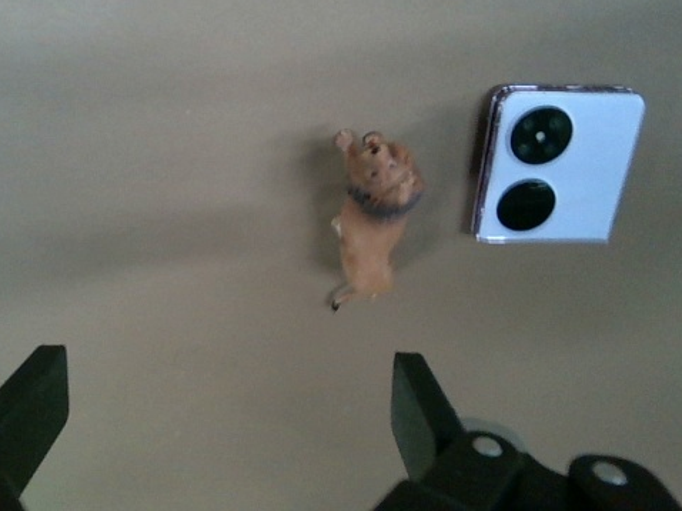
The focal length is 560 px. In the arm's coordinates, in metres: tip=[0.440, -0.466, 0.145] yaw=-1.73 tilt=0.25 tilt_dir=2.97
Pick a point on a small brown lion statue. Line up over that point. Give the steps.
Small brown lion statue: at (377, 219)
Where the gripper would land: (247, 196)
Offset right in the image: about 0.060 m
Offset up in the image: about 0.012 m, after correcting for the viewing angle (in raw pixels, the point is below the landing spot)
Image right, in the arm's axes = (cos(yaw), sin(yaw)) = (cos(-1.73), sin(-1.73)) = (-0.159, -0.987)
Image up, in the arm's axes = (-sin(yaw), cos(yaw)) = (0.987, -0.159)
Move = offset right * image right + offset up * image up = 0.060 * (-0.159, -0.987) + 0.012 * (0.987, -0.159) = (0.002, -0.061) m
Target = tip + move = (0.440, -0.466) + (0.002, -0.061) = (0.442, -0.527) m
Length of the move = sqrt(0.002^2 + (-0.061)^2) = 0.061 m
Lined up to begin with (within 0.02 m)? 0.061 >= 0.02, so no
